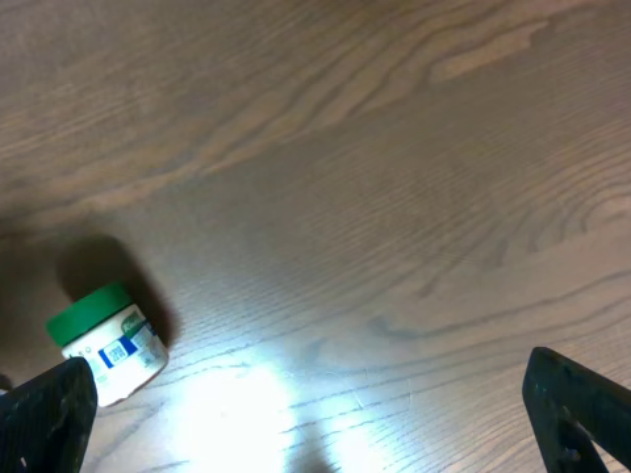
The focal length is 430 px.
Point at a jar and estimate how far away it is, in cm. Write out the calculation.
Position in the image: (101, 330)
Opposite edges: (79, 300), (139, 386)
Apparent span = √((139 - 79)² + (386 - 300)²) = 105 px
Real span ≈ 8.1 cm
Distance from the camera = focal length × real span / apparent span = 430 × 8.1 / 105 = 33.2 cm
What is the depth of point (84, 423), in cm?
9.0
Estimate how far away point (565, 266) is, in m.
0.403
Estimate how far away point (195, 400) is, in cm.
39.9
